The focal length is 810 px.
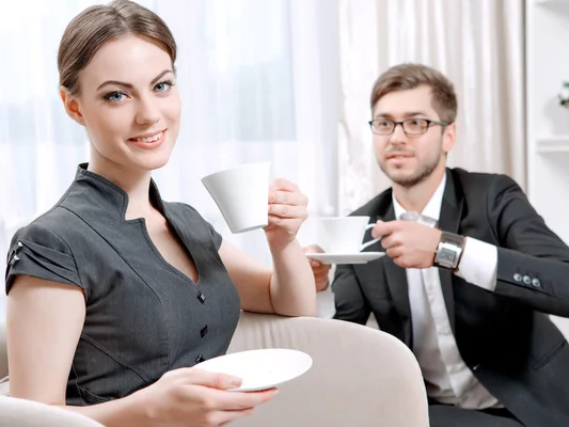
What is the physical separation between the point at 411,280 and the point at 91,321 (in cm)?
117

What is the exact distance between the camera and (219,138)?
2600 millimetres

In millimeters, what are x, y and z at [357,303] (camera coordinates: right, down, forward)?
(198, 246, 2199)

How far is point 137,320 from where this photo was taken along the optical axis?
129cm

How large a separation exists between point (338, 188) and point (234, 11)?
2.33 feet

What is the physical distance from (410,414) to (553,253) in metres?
0.79

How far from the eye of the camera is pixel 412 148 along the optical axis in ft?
7.47

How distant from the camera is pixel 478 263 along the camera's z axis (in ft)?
6.41

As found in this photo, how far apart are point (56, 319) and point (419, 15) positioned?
2115 mm

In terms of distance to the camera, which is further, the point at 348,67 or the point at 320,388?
the point at 348,67

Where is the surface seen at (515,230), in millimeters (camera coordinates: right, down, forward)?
(599, 43, 2102)

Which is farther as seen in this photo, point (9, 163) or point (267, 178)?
point (9, 163)

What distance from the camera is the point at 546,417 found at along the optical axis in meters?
2.01

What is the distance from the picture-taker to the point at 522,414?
6.59 ft

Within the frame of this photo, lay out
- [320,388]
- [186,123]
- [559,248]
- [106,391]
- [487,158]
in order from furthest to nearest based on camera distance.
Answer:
[487,158] > [186,123] > [559,248] > [320,388] > [106,391]

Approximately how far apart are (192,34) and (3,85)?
625 mm

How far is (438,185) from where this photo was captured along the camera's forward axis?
2.31 metres

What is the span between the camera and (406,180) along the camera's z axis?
2262mm

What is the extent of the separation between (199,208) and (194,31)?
1.83 feet

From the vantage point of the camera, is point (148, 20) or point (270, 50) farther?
point (270, 50)

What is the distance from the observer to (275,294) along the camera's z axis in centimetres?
169

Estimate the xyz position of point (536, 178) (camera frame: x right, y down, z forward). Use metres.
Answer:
(0.89, -0.12, 2.85)

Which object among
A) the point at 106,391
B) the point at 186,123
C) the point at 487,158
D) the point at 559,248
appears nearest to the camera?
the point at 106,391
